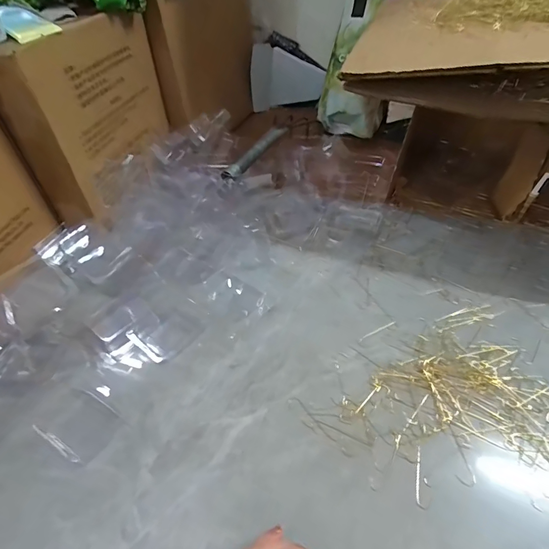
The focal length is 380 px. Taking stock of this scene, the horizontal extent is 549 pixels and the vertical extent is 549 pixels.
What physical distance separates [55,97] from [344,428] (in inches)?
20.58

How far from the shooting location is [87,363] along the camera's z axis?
43.8 centimetres

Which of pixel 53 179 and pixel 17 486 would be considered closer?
pixel 17 486

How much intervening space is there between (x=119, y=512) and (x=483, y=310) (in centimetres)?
45.2

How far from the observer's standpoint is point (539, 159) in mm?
529

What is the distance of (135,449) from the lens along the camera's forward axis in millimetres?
378

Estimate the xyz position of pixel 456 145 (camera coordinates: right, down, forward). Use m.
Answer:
(0.338, -0.240, 0.709)

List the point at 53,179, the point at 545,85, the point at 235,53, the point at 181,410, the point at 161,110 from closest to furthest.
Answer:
the point at 181,410 → the point at 545,85 → the point at 53,179 → the point at 161,110 → the point at 235,53

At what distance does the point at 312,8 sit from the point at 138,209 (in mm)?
636

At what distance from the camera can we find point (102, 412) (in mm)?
406

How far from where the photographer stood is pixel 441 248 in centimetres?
55.9

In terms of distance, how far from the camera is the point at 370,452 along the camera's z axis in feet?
1.195

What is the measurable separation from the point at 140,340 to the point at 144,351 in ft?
0.053

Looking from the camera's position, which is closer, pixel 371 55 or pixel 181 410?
pixel 181 410

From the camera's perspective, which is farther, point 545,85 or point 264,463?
point 545,85

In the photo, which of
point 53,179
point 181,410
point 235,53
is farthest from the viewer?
point 235,53

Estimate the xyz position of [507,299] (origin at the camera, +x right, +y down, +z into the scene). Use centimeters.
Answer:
(29.8, 3.2, 48.8)

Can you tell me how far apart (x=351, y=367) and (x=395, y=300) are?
119 mm

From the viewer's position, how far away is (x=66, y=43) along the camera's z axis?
49.0cm

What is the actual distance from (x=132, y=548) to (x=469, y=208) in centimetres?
63.2

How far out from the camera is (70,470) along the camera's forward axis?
0.369 meters

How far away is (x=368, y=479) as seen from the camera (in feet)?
1.144

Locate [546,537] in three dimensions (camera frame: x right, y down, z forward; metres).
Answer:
(0.221, 0.213, 0.310)
